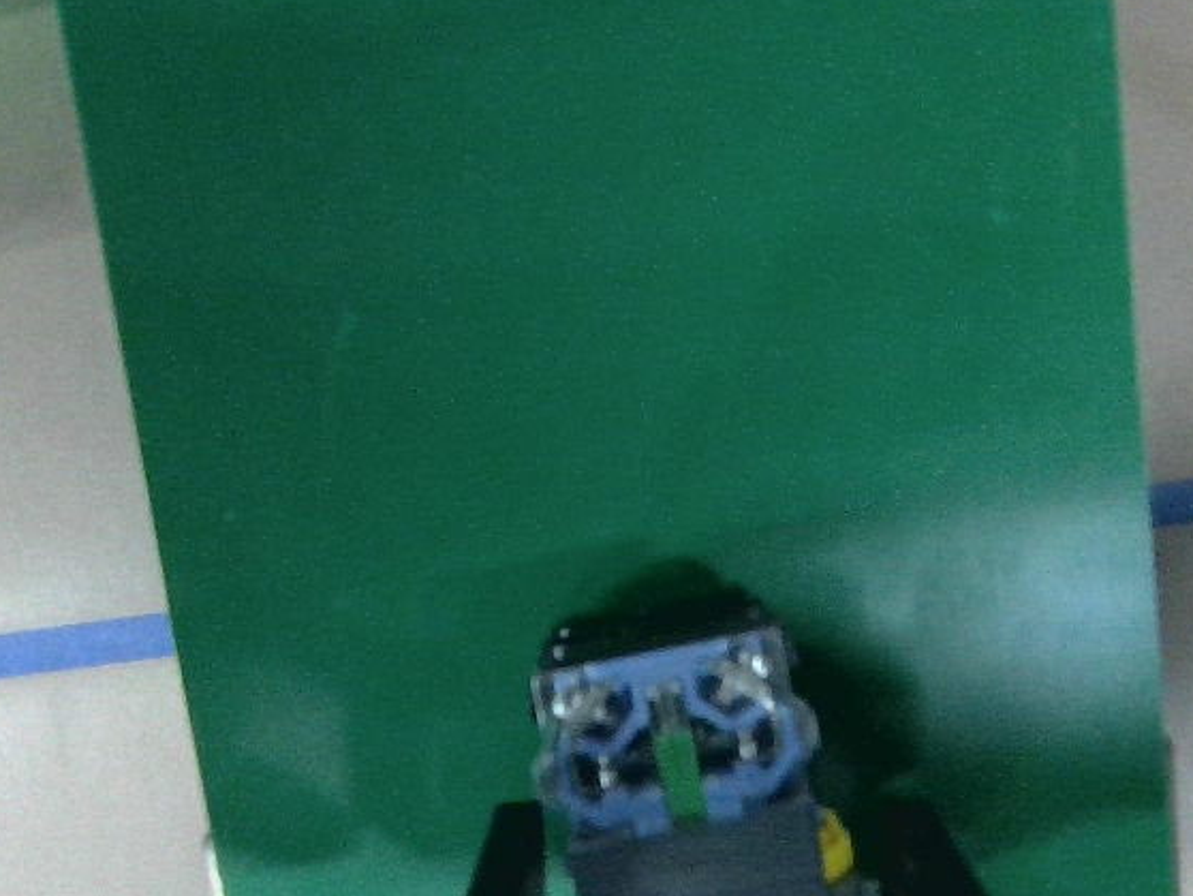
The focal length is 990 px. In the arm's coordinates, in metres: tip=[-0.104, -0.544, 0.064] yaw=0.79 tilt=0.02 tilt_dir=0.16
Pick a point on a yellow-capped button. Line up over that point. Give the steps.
Yellow-capped button: pixel (670, 732)
Spot straight below the gripper: (721, 846)
Error right in the image ≈ -0.010 m
Error up in the image ≈ 0.030 m
Image right, in the arm's axes = (cos(yaw), sin(yaw)) = (cos(0.79), sin(0.79)) = (0.704, 0.710)
Image up, in the arm's axes = (-sin(yaw), cos(yaw)) = (-0.710, 0.704)
Move = error right × image right + error up × image up = -0.010 × (0.704, 0.710) + 0.030 × (-0.710, 0.704) = (-0.028, 0.014) m
Target = tip + move = (-0.104, -0.544) + (-0.028, 0.014) = (-0.132, -0.530) m
Distance to move = √((-0.028)² + 0.014²) = 0.031 m
Lined up before moving (within 0.02 m)? 0.031 ≥ 0.02, so no
